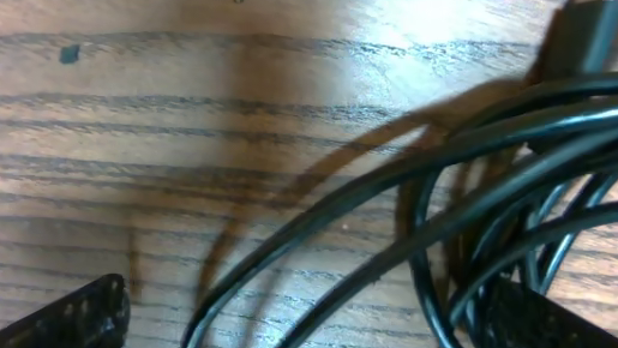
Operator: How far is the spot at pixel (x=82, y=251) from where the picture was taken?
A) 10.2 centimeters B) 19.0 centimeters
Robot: A) 10.2 centimeters
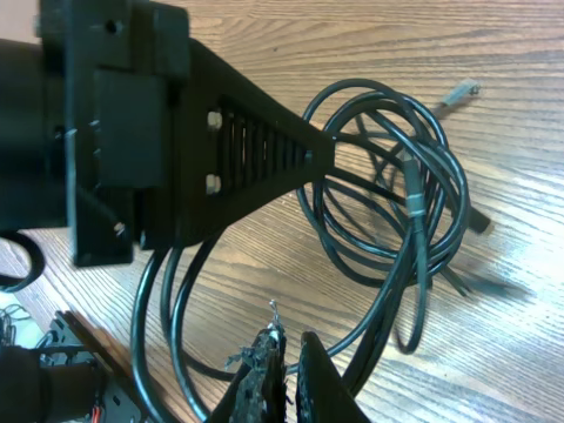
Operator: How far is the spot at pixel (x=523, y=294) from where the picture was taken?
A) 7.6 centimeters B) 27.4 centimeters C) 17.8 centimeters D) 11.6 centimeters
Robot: B) 27.4 centimeters
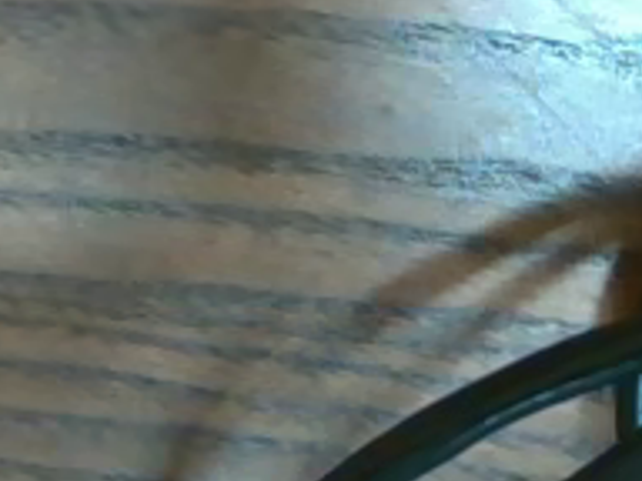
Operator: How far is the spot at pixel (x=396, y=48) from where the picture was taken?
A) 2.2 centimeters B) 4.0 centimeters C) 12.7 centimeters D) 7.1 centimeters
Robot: C) 12.7 centimeters
